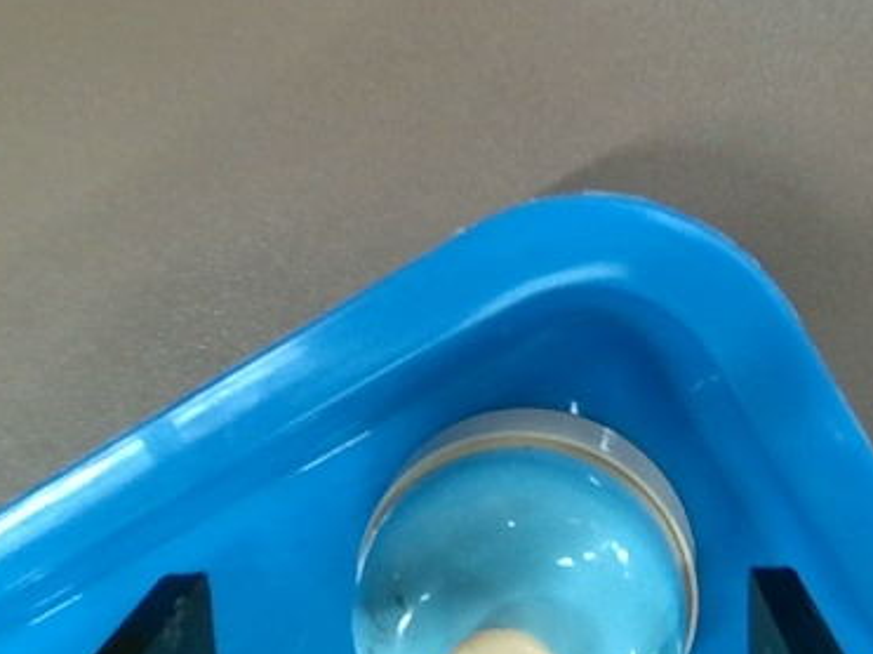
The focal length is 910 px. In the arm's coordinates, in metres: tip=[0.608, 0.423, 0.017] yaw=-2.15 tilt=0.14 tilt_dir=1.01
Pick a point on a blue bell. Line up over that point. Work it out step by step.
Blue bell: pixel (528, 631)
Where the gripper would land: (479, 586)
Offset right in the picture ~ 0.013 m
Offset up in the picture ~ 0.005 m, ignoring height (the point only appears below the landing spot because of the viewpoint)
Picture right, in the arm's axes = (cos(yaw), sin(yaw)) = (cos(-2.15), sin(-2.15)) = (-0.547, -0.837)
Picture up, in the arm's axes = (-sin(yaw), cos(yaw)) = (0.837, -0.547)
Move = offset right * picture right + offset up * picture up = 0.013 * (-0.547, -0.837) + 0.005 * (0.837, -0.547) = (-0.003, -0.014) m
Goal = tip + move = (0.608, 0.423) + (-0.003, -0.014) = (0.605, 0.409) m
Distance to move = sqrt((-0.003)**2 + (-0.014)**2) = 0.014 m
Already lined up (within 0.02 m)? 0.014 < 0.02, so yes
